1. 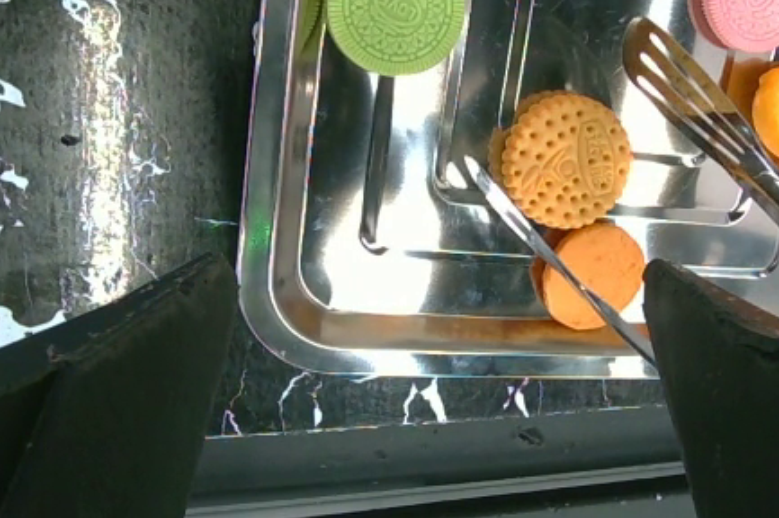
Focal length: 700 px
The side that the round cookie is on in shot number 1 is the right.
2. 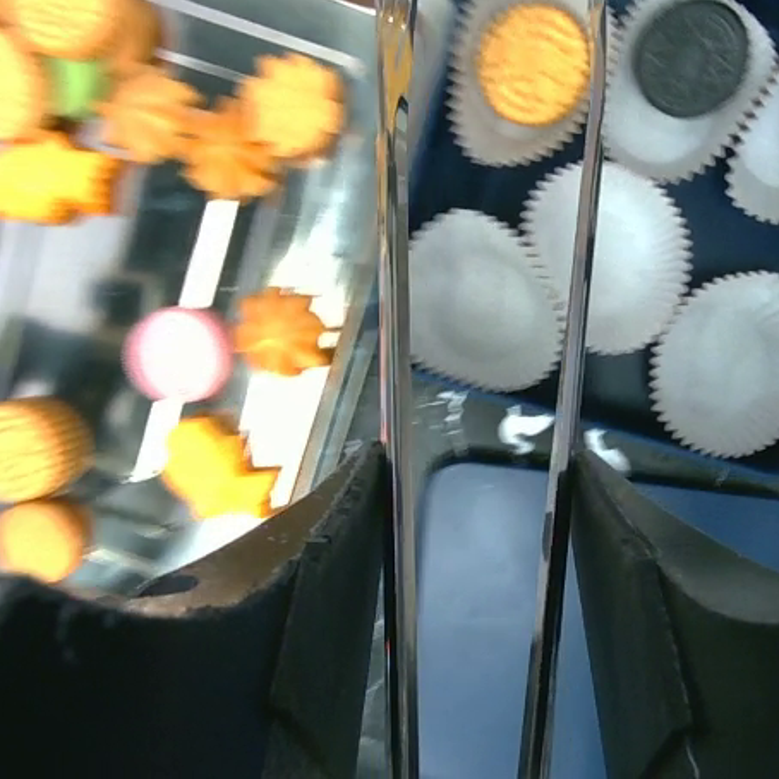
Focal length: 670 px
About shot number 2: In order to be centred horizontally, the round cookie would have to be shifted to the left.
